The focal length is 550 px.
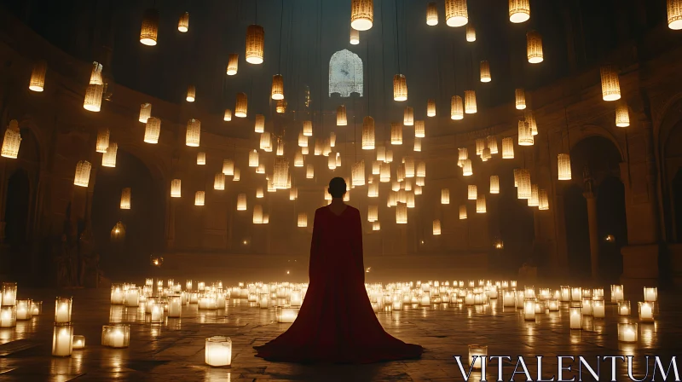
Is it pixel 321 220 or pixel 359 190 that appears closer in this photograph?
pixel 321 220

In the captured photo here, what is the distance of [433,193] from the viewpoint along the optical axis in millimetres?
23047

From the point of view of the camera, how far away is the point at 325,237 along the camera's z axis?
5090 mm

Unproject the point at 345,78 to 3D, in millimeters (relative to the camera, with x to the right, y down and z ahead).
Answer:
(216, -5195, 25109)

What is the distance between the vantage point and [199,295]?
948cm

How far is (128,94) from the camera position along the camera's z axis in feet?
62.8

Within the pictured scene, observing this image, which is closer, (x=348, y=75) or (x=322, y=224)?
(x=322, y=224)

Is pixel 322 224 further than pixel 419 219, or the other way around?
pixel 419 219

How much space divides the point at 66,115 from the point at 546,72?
16407 millimetres

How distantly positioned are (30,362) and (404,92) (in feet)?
28.6

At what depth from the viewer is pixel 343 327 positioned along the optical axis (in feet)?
15.7

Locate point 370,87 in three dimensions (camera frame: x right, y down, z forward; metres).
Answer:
(1.34, -4.73, 24.92)

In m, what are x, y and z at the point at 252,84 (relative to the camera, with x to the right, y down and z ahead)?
(-3.84, -4.62, 23.77)

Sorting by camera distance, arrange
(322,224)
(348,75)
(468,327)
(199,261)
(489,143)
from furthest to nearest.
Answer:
(348,75)
(199,261)
(489,143)
(468,327)
(322,224)

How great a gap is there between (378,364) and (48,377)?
7.74ft

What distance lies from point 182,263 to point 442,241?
33.9 ft

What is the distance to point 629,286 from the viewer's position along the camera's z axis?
14.9 m

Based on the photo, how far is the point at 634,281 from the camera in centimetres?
1487

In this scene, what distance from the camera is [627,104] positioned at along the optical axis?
15492mm

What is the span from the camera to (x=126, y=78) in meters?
19.8

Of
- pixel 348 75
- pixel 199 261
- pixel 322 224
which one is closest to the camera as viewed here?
pixel 322 224

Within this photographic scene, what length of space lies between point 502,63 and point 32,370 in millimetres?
20915

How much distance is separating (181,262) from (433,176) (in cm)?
1077
